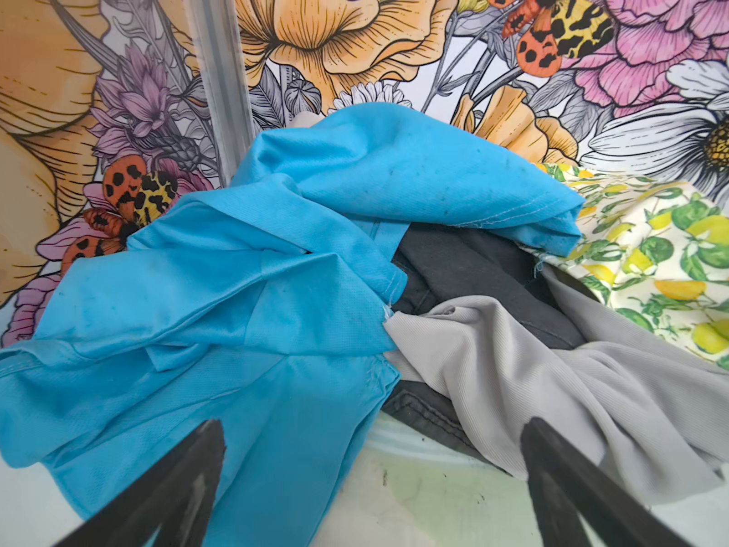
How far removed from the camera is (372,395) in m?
0.193

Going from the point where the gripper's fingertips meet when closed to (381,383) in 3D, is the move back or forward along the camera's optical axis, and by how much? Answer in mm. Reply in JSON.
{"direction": "forward", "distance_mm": 99}

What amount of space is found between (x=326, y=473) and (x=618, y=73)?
1.492 ft

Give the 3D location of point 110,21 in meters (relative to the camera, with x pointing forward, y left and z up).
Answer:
(0.258, 0.212, 0.197)

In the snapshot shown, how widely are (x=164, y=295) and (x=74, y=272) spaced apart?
94mm

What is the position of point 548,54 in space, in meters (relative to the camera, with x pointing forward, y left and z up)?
(0.325, -0.203, 0.225)

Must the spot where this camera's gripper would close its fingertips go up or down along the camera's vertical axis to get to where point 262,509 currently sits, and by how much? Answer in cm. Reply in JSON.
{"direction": "down", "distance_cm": 6.9}

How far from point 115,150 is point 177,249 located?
0.149 m

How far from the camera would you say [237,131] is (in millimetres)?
430

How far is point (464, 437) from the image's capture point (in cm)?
18.9

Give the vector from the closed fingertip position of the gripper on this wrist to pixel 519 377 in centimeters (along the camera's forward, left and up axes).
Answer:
(6.6, -8.0, -0.3)

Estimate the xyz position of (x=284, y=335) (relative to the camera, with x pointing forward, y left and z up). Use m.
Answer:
(0.213, 0.054, -0.039)

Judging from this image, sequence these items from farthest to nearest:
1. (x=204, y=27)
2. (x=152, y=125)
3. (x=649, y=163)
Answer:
(x=649, y=163)
(x=204, y=27)
(x=152, y=125)

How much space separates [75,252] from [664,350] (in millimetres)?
439

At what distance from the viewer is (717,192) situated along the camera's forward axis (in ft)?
1.218

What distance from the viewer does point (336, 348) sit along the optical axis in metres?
0.208

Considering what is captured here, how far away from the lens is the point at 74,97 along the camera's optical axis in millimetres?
244

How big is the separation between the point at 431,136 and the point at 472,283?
10.7cm

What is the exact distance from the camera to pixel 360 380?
7.94 inches

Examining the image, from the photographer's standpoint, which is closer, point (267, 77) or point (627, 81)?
point (627, 81)

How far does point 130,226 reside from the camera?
1.037 ft

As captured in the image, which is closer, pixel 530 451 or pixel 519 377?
pixel 530 451

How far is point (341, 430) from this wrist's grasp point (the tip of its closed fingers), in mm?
99

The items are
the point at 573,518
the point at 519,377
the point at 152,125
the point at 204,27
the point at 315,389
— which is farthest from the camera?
the point at 204,27

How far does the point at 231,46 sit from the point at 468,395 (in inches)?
17.35

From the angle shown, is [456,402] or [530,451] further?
[456,402]

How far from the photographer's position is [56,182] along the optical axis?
244 millimetres
